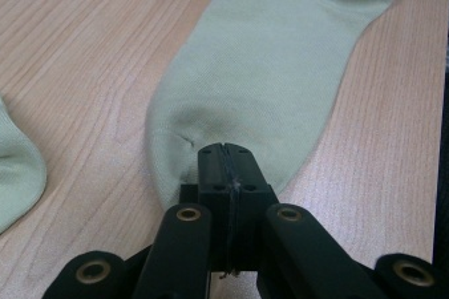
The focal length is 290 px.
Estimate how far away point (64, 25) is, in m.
0.153
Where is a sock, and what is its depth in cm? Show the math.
Position in the image: (247, 89)
Edges: (179, 52), (323, 128)
Span in the image = √((323 - 179)² + (128 - 52)²) = 163 px
True span ≈ 7.8 cm
Distance from the camera = focal length · true span / span in the image = 290 · 7.8 / 163 = 13.9 cm
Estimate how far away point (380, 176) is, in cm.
11.7
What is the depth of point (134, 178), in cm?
11.5
